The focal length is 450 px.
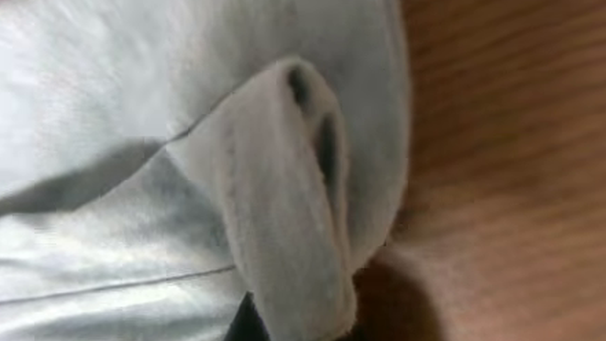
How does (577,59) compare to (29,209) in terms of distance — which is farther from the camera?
(29,209)

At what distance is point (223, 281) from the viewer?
11.3cm

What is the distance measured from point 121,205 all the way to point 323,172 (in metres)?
0.05

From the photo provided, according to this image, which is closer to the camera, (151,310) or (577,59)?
(577,59)

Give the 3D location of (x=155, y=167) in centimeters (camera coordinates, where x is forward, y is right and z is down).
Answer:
(11.0, -3.6, -0.1)

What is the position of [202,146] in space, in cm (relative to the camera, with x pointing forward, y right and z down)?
(10.5, -2.4, -0.6)

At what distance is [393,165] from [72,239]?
0.270 ft

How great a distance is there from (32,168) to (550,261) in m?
0.13

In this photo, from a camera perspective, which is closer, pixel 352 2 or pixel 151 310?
pixel 352 2

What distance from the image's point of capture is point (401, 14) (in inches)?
3.82

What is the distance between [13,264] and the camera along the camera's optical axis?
11.8 cm

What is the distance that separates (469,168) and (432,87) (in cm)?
2.1

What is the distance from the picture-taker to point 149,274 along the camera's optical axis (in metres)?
0.12

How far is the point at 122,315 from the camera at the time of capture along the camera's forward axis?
0.393 ft

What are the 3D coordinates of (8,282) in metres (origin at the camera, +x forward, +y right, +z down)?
(0.120, -0.080, 0.030)

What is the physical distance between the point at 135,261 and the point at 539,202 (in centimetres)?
9.8

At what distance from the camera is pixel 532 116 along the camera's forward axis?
0.10 metres

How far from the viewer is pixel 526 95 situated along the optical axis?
9.8 centimetres

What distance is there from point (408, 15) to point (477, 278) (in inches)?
2.53

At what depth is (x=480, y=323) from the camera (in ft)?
0.37

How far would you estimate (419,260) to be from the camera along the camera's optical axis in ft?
0.36
